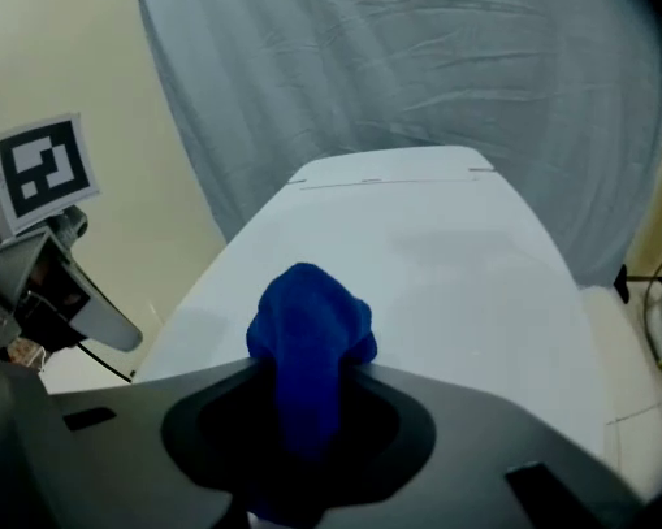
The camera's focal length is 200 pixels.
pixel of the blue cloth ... x=308, y=320
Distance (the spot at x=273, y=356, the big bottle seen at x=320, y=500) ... big bottle not visible
